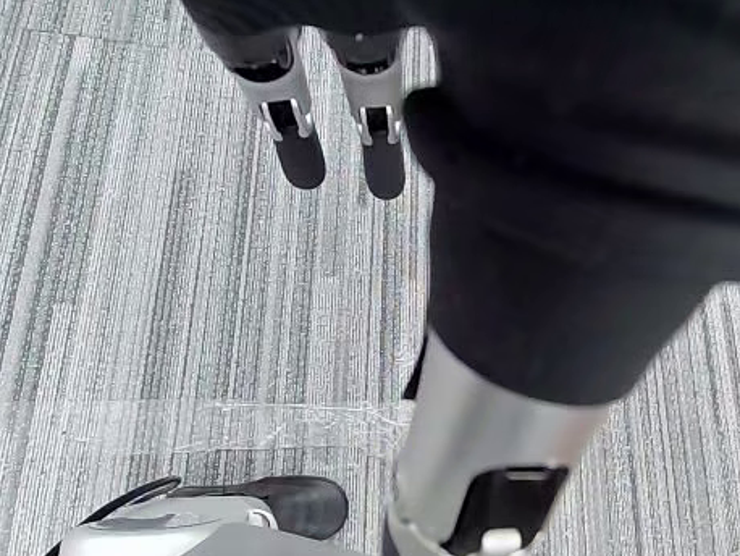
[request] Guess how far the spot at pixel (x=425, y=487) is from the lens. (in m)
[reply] Close to 0.086 metres.
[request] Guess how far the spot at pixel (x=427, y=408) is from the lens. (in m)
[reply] Close to 0.077 metres.
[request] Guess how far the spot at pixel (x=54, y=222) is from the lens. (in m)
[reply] Close to 0.631 metres.
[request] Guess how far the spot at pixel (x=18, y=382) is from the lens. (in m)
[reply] Close to 0.591 metres.
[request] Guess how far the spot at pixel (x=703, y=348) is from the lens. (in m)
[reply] Close to 0.634 metres.
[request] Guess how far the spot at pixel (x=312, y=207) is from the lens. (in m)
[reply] Close to 0.649 metres.
